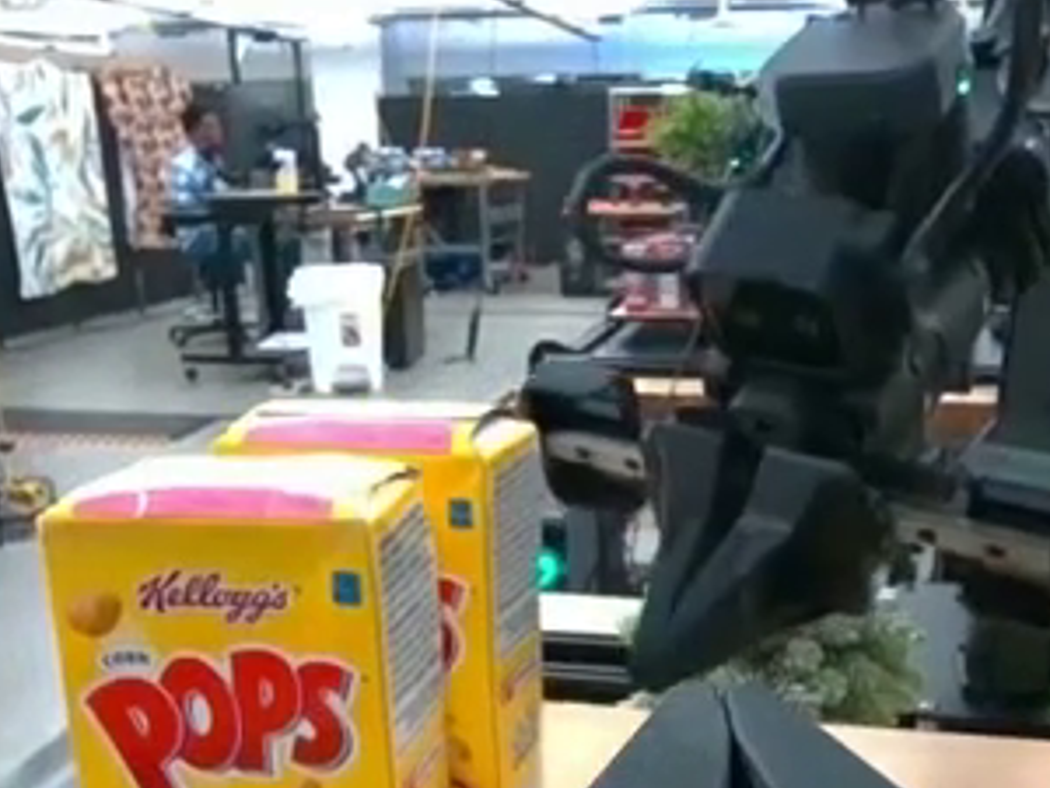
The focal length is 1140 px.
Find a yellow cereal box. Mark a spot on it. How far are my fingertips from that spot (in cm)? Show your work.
Where the fingertips would meet: at (732, 739), depth: about 11.0 cm
Yellow cereal box: at (236, 565), depth: about 23.1 cm
Forward = object depth - fingertip depth = 23.1 - 11.0 = 12.1 cm
Right of the fingertips: about -9.0 cm
Down from the fingertips: about -1.4 cm
Straight-line distance = sqrt(forward^2 + right^2 + down^2) = sqrt(12.1^2 + (-9.0)^2 + (-1.4)^2) = 15.1 cm
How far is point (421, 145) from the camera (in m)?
4.859
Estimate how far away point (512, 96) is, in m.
4.830
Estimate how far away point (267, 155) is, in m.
4.852
